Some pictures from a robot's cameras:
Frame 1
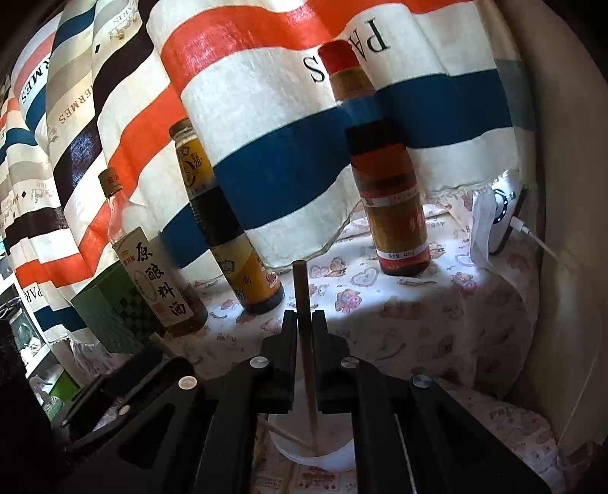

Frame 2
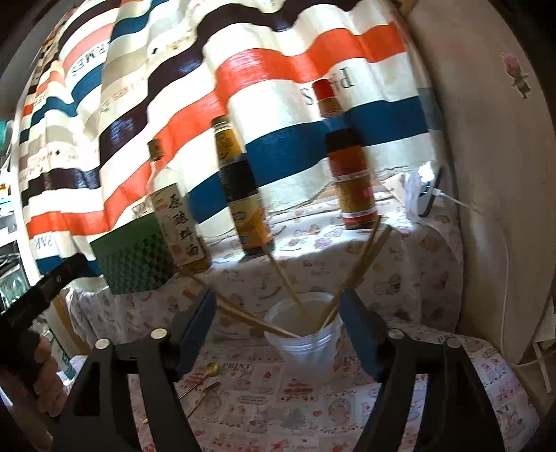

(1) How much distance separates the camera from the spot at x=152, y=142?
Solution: 30.4 cm
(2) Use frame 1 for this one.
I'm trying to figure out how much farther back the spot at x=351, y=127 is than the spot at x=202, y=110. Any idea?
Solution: 4.5 cm
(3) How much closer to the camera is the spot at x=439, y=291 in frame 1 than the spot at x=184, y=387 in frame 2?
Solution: 6.0 cm
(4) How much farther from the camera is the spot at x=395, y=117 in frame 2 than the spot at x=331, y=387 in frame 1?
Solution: 18.0 cm
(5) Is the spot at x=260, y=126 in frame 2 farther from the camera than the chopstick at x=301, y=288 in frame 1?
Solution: Yes
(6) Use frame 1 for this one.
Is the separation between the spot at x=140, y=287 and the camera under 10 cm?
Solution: No
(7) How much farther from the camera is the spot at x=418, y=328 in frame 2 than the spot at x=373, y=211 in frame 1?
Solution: 4.4 cm
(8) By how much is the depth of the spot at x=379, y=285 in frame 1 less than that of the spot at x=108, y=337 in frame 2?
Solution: 21.4 cm
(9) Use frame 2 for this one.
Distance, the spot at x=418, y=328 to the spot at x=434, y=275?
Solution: 9.1 cm
